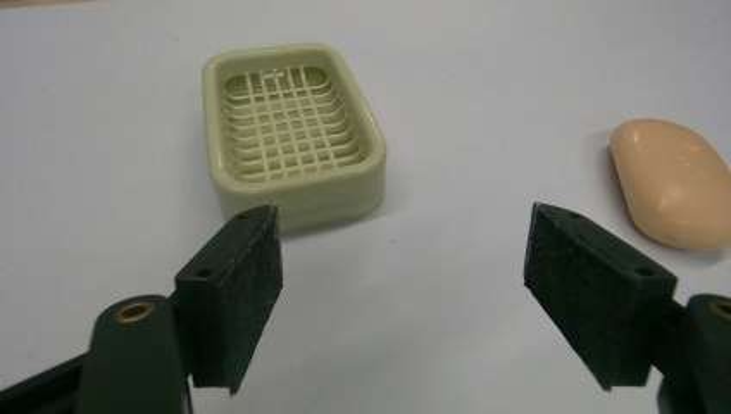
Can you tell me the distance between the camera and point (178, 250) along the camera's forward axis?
18.1cm

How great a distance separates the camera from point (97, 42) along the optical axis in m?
0.294

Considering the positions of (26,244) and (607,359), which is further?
(26,244)

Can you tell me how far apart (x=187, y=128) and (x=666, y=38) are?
1.349 ft

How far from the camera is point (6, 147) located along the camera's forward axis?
219 mm

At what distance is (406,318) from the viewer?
0.166 metres

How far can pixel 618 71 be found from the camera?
299 millimetres

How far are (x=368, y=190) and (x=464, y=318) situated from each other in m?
0.075

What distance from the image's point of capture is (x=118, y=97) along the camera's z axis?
253mm

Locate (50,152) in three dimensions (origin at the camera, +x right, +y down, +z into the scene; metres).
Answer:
(-0.185, -0.032, 0.218)

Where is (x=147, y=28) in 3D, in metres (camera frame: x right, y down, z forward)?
(-0.183, -0.150, 0.310)

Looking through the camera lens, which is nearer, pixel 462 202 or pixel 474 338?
pixel 474 338

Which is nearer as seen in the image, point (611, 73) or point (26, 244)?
point (26, 244)

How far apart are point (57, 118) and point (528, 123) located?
0.308m

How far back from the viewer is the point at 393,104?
261mm

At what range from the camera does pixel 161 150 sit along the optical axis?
223mm

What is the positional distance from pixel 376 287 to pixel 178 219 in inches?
4.25
